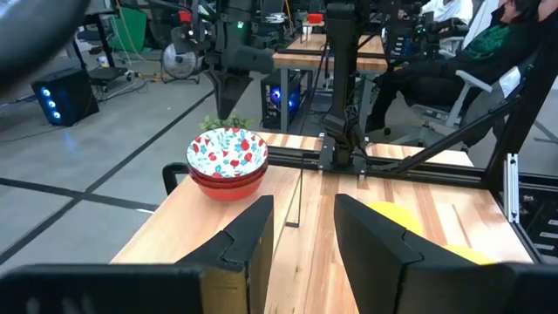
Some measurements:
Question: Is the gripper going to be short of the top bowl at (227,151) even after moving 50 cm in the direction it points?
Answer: no

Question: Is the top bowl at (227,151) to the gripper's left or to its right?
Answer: left

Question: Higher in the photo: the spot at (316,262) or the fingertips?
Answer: the fingertips

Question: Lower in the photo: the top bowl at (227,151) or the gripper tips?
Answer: the gripper tips

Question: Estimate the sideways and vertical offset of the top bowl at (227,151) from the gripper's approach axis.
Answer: left by 9.9 cm, then down by 9.1 cm

